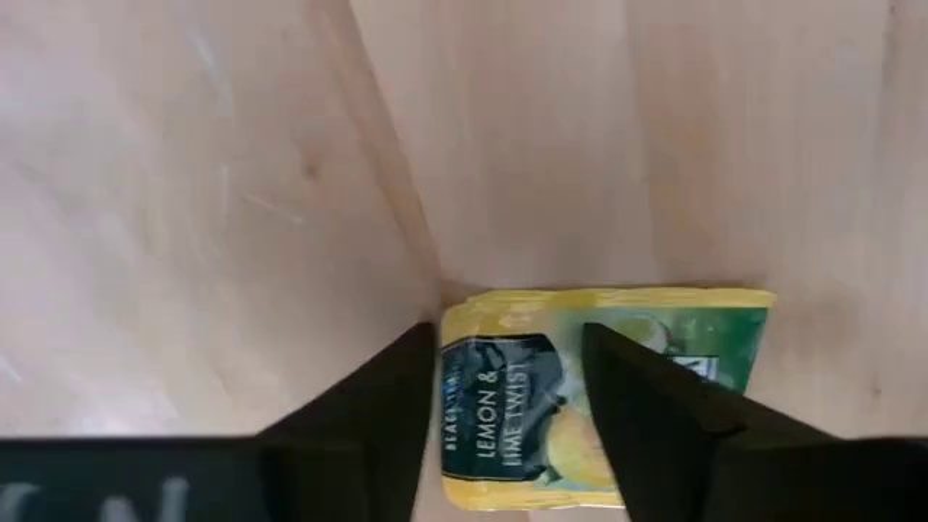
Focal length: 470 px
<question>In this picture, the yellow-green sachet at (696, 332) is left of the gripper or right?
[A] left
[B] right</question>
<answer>B</answer>
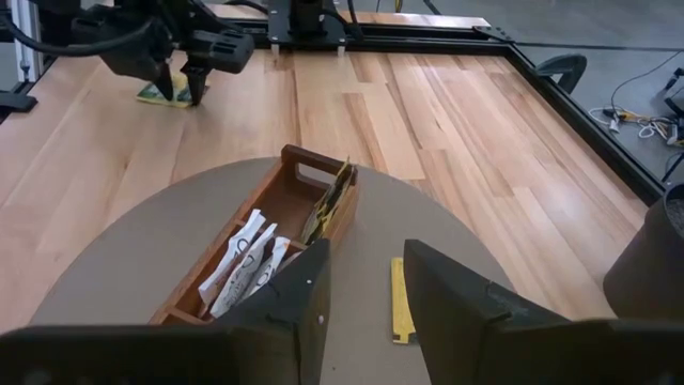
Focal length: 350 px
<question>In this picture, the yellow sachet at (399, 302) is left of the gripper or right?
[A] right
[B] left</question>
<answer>A</answer>
